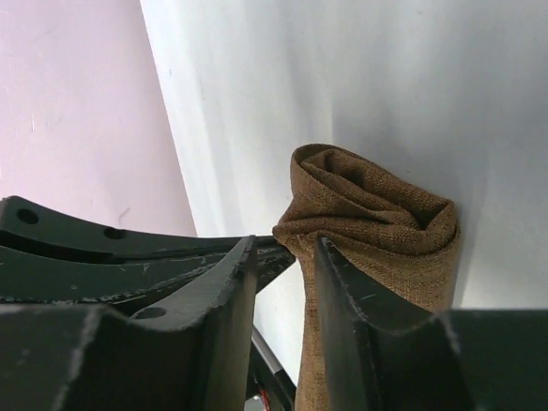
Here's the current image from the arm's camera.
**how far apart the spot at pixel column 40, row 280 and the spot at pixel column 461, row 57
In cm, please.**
16.4 cm

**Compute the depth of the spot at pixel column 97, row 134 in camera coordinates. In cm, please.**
60.3 cm

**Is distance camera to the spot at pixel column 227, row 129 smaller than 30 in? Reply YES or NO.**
YES

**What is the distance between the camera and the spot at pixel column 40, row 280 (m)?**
0.127 m

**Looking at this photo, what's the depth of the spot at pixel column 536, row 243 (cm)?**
11.4 cm

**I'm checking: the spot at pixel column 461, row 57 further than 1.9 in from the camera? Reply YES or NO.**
YES

